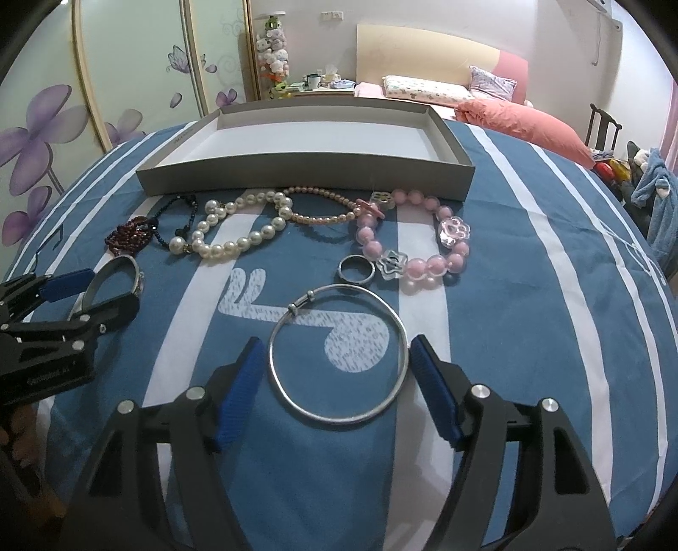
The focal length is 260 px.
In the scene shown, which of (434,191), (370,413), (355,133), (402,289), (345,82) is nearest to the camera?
(370,413)

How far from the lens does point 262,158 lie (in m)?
0.187

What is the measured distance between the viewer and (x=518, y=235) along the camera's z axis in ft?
0.576

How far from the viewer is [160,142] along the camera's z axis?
35.4 centimetres

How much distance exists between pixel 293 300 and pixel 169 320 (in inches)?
3.17

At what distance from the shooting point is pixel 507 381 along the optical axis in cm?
10.8

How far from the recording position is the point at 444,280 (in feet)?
0.492

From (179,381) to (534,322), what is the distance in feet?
0.688

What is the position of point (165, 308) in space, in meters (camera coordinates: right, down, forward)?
(-0.110, 0.021, 0.140)

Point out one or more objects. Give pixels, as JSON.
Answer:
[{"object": "thinner pink pearl strand", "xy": [322, 208]}, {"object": "silver ring", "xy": [357, 270]}, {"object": "pink bead bracelet", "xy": [415, 237]}, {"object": "white pearl bracelet", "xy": [237, 233]}, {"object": "thin silver bangle", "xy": [339, 356]}]

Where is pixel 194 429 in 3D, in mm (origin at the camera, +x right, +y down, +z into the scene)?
(-40, 43, 56)

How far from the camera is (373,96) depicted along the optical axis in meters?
1.453

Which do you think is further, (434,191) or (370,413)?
(434,191)

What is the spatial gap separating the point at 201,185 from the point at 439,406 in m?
0.250

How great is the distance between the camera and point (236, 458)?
0.090 meters

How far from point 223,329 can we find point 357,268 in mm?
85

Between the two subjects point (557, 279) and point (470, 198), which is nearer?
point (557, 279)

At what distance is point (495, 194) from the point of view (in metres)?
0.212
